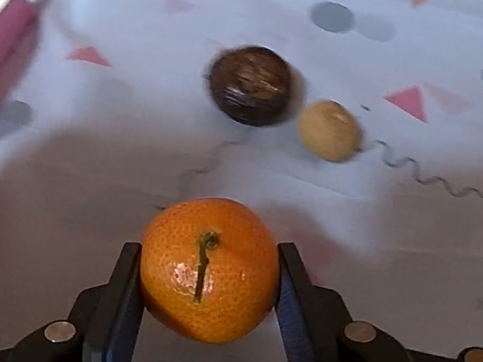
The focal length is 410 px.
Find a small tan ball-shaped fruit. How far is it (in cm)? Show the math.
Location: (328, 130)
Edge pixels: (304, 107), (353, 156)
Apparent span = √((353 - 304)² + (156 - 107)²) = 69 px
Physical span ≈ 3.0 cm
Depth = focal length · physical span / apparent span = 410 · 3.0 / 69 = 17.8 cm
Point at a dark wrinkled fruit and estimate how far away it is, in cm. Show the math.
Location: (251, 85)
Edge pixels: (207, 92), (295, 81)
Apparent span = √((295 - 207)² + (92 - 81)²) = 89 px
Physical span ≈ 4.2 cm
Depth = focal length · physical span / apparent span = 410 · 4.2 / 89 = 19.3 cm
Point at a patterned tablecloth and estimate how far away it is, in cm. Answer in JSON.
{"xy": [451, 52], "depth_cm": 22.9}
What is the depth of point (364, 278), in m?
0.139
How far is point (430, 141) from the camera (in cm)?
18.4
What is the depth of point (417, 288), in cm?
13.3
